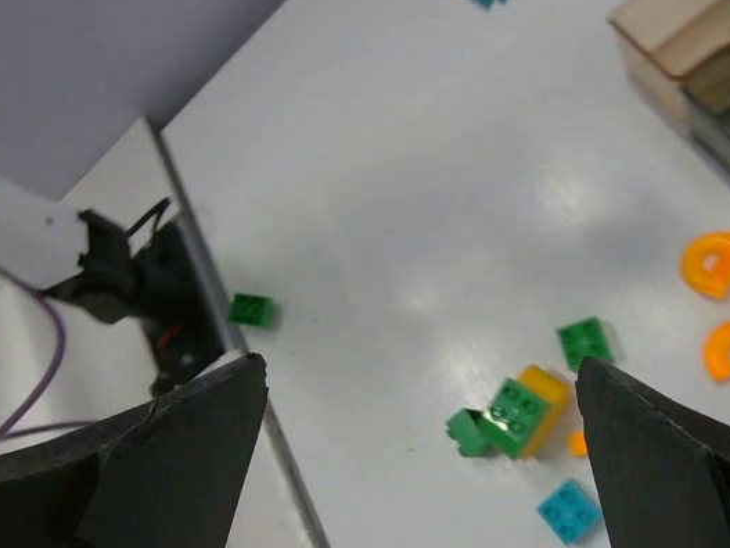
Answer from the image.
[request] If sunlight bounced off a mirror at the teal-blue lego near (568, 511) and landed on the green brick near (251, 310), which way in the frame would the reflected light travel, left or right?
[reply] left
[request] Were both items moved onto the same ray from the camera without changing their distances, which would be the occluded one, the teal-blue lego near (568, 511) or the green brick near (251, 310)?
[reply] the green brick
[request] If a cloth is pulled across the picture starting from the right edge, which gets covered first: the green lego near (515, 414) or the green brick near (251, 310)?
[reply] the green lego
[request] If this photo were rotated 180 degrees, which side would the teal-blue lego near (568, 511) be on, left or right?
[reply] left
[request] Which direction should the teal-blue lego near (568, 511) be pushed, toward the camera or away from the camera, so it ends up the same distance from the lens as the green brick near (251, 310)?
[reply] away from the camera
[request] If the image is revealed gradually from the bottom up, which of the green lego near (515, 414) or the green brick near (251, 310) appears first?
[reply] the green lego
